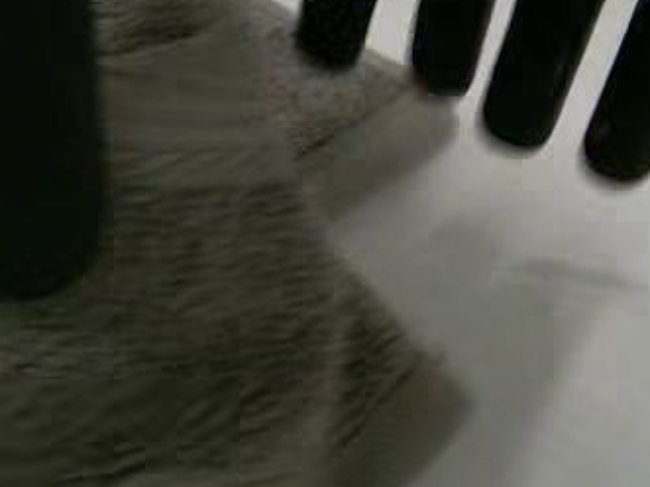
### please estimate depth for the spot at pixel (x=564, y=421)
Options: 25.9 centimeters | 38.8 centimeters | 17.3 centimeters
17.3 centimeters

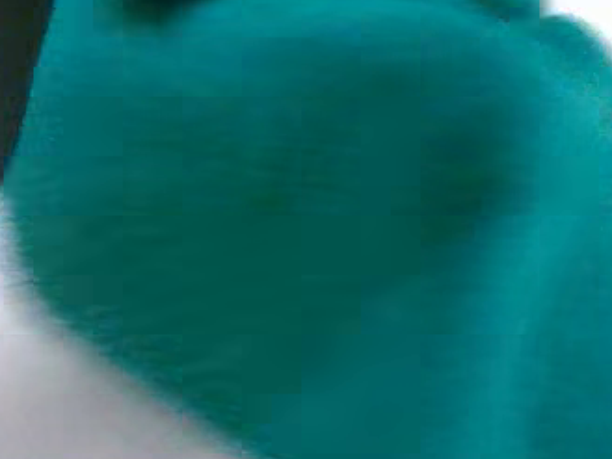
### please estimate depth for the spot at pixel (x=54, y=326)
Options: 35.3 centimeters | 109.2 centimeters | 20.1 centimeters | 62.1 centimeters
20.1 centimeters

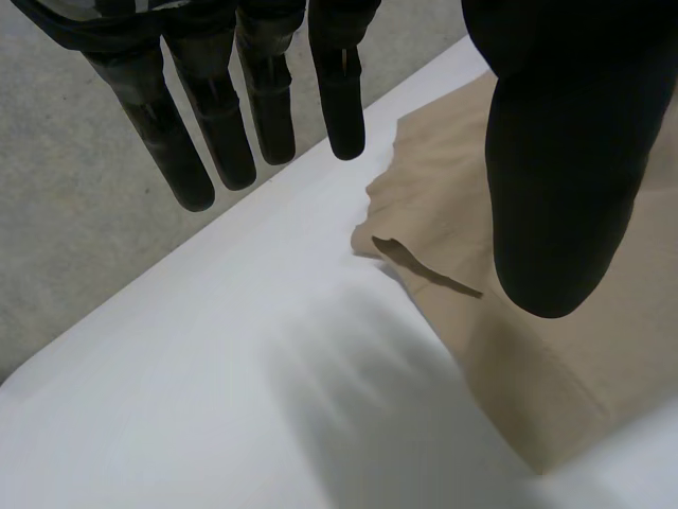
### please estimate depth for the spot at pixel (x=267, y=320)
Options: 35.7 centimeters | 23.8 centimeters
35.7 centimeters

